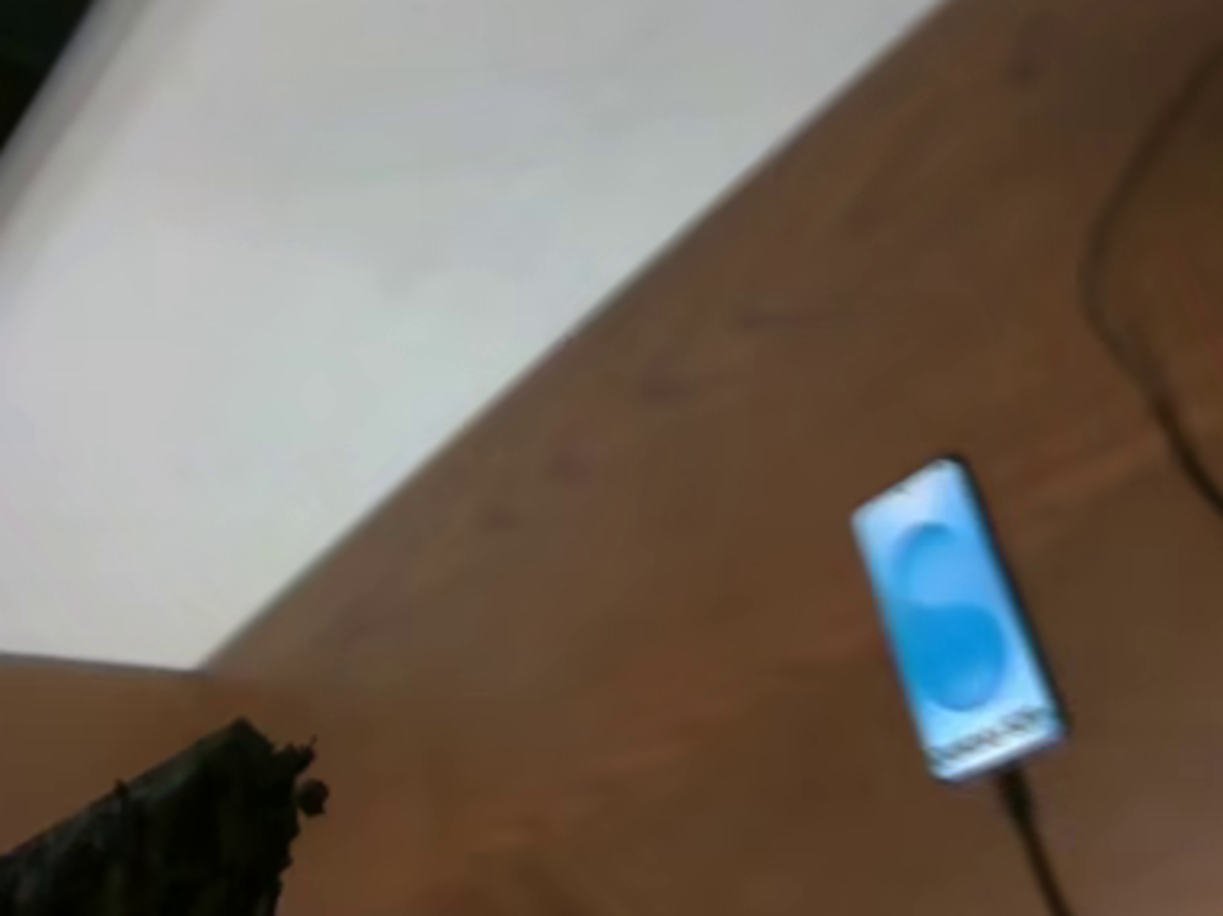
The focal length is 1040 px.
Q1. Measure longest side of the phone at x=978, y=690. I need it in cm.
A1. roughly 15.4 centimetres

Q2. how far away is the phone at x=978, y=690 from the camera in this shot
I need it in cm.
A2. roughly 51.2 centimetres

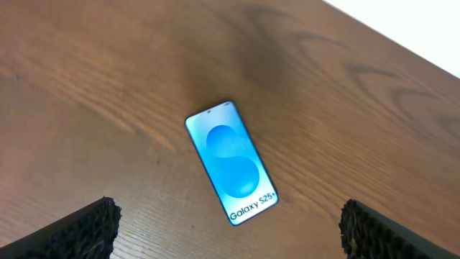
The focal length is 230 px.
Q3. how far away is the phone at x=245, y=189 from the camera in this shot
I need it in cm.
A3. roughly 31.8 centimetres

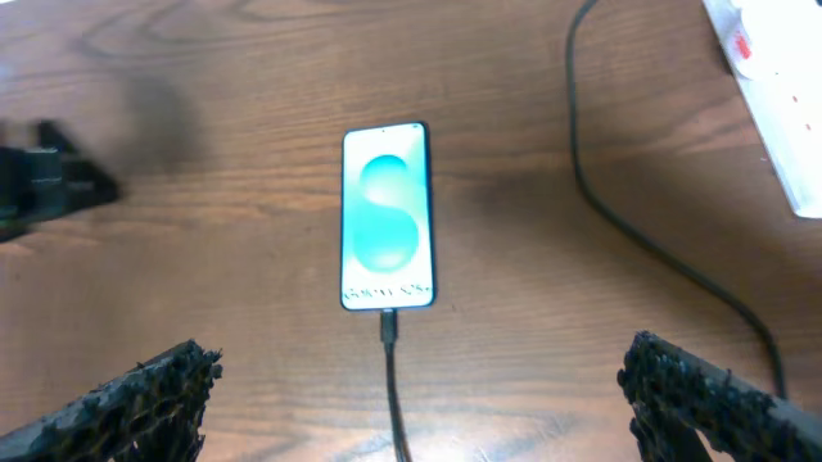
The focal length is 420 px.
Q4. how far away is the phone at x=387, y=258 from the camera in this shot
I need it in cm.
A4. roughly 32.8 centimetres

